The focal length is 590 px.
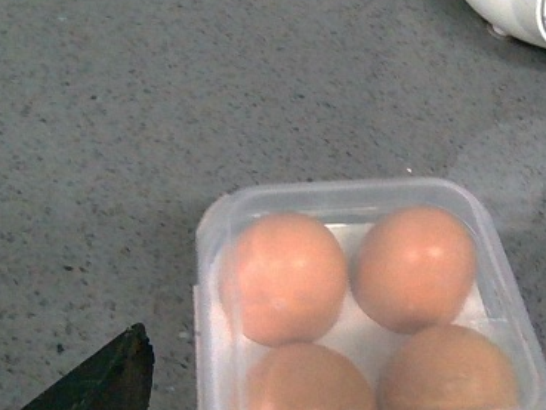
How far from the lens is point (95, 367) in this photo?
0.089 metres

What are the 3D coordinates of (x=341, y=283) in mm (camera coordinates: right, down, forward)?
(21, 24, 183)

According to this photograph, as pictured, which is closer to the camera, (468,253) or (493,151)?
(468,253)

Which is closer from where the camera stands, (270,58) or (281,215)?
(281,215)

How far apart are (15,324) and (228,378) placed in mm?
99

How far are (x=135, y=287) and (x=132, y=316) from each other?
12 mm

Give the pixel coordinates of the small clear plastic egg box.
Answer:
[375, 355]

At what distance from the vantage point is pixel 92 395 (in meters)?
0.082

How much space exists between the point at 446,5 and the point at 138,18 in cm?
19.2

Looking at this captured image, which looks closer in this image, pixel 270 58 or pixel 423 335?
pixel 423 335

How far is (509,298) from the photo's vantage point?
167mm

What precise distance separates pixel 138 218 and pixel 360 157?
107mm

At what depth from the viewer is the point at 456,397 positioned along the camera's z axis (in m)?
0.156

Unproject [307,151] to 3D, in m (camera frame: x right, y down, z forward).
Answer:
(0.017, -0.025, 0.284)

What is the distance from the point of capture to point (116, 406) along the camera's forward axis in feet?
0.287

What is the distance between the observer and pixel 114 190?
0.262 metres

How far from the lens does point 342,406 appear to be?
152mm

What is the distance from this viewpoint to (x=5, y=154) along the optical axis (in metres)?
0.270
